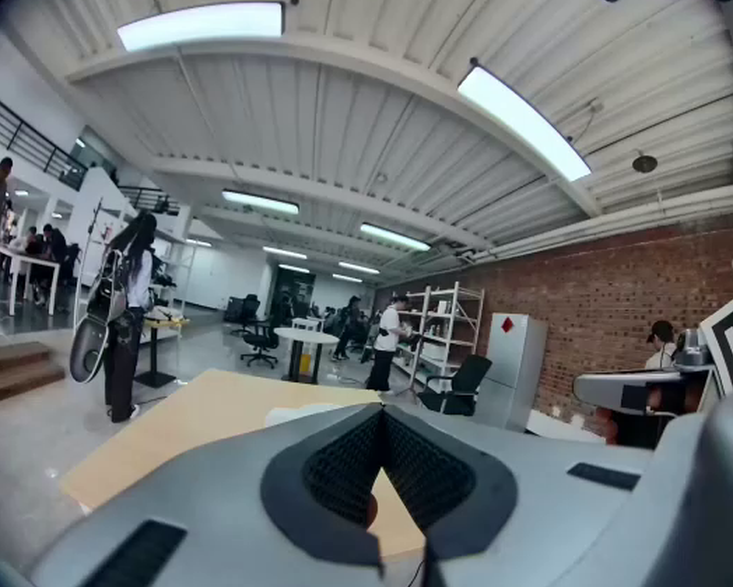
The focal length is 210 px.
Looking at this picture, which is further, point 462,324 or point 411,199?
point 462,324

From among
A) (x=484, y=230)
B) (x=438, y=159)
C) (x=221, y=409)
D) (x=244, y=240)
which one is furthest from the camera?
(x=244, y=240)

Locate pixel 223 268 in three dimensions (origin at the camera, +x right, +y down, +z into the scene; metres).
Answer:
(-3.842, -0.692, 5.124)

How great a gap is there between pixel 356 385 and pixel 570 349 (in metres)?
3.066

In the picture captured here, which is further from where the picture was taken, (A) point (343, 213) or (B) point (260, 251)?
(B) point (260, 251)

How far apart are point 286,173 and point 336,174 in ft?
2.371

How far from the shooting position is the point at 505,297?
291.0cm

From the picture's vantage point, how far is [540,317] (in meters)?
2.286

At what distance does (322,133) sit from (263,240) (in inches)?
153.18

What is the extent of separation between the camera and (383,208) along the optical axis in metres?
2.915

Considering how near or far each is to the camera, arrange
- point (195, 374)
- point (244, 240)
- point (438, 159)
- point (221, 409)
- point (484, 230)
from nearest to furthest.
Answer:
point (221, 409)
point (438, 159)
point (195, 374)
point (484, 230)
point (244, 240)

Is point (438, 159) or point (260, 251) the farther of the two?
point (260, 251)

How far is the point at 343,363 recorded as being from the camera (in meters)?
4.461

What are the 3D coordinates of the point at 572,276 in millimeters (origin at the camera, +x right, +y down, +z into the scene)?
(2540, -233, 1944)

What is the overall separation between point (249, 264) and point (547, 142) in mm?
6120

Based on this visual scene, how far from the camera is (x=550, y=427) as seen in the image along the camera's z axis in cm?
171.8

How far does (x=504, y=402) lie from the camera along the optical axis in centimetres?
192.8

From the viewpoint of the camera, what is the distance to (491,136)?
4.573 ft

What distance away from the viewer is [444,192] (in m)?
2.428

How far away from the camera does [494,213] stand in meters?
2.525

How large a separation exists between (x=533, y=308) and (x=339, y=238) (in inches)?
154.21

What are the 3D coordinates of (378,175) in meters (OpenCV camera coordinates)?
(0.129, -1.428, 2.384)

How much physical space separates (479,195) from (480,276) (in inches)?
67.23
